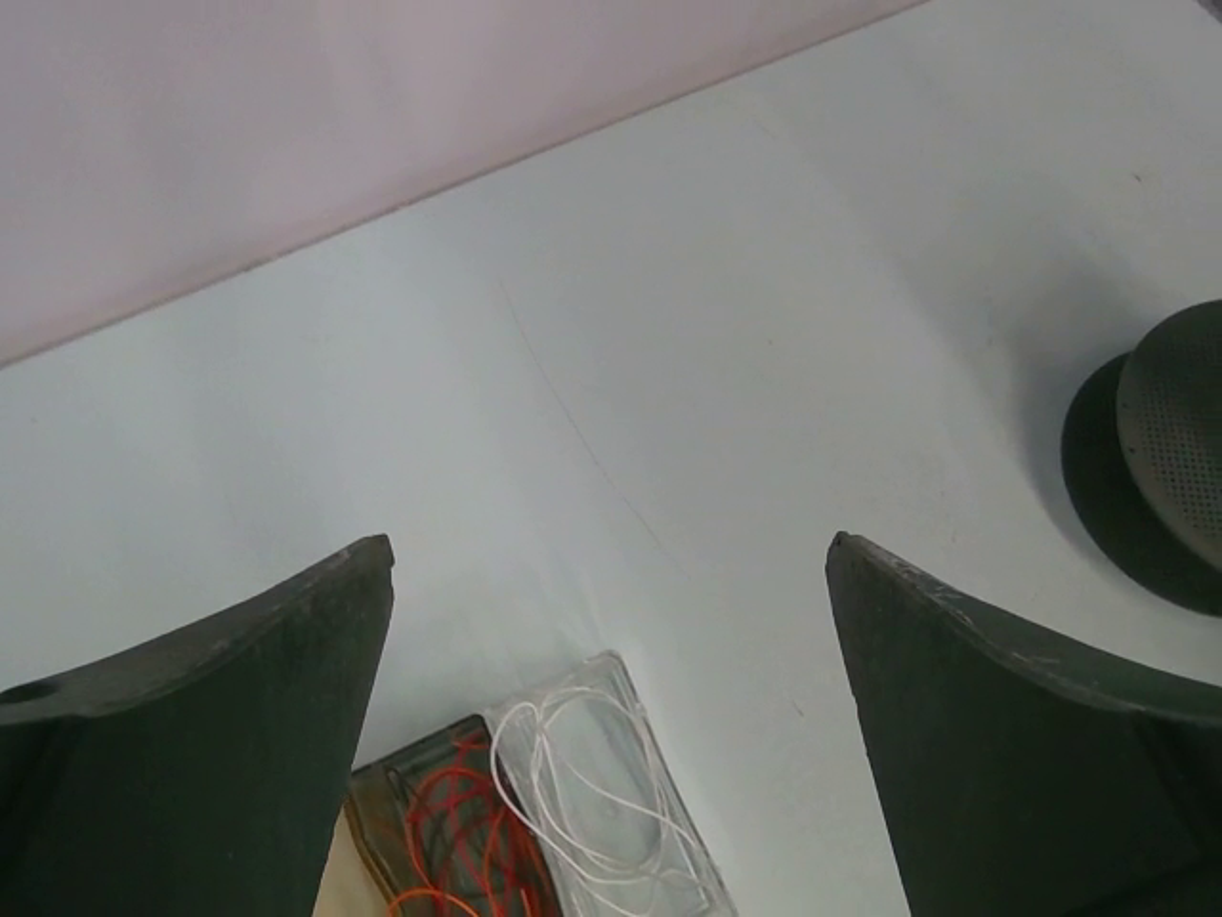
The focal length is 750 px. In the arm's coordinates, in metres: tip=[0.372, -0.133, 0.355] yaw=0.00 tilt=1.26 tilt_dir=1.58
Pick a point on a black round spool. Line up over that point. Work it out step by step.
Black round spool: pixel (1142, 421)
Going straight down, the gripper lands at: (629, 695)
Error right in the image ≈ 0.320 m
Error up in the image ≈ 0.152 m
Image right, in the arm's axes = (cos(yaw), sin(yaw)) = (cos(0.00), sin(0.00)) = (1.000, 0.000)
Image up, in the arm's axes = (-sin(yaw), cos(yaw)) = (0.000, 1.000)
Move = error right × image right + error up × image up = 0.320 × (1.000, 0.000) + 0.152 × (0.000, 1.000) = (0.320, 0.152) m
Target = tip + move = (0.372, -0.133) + (0.320, 0.152) = (0.692, 0.019) m
Length of the move = √(0.320² + 0.152²) = 0.354 m
Lined up before moving (within 0.02 m)? 0.354 ≥ 0.02, so no
